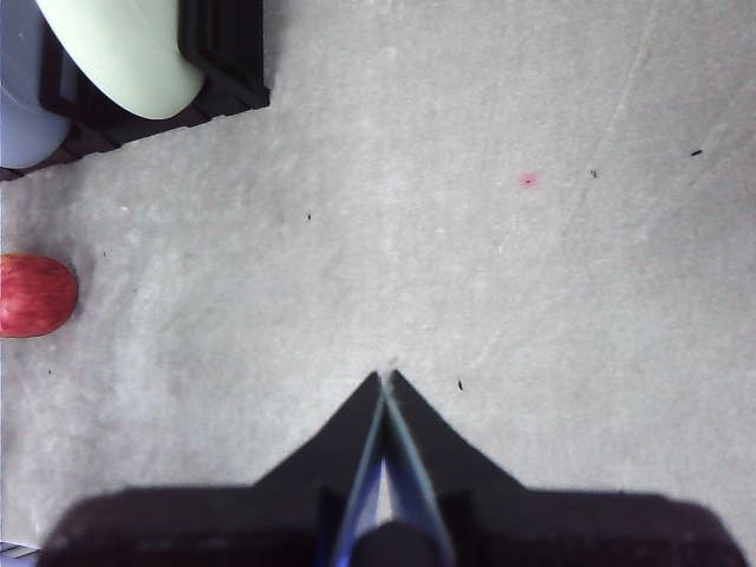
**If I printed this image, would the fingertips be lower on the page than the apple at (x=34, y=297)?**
yes

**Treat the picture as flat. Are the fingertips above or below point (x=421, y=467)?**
above

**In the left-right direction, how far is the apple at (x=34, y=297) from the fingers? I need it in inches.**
11.4 inches to the left

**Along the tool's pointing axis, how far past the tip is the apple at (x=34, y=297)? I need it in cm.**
29.1 centimeters

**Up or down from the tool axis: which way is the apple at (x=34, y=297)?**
down

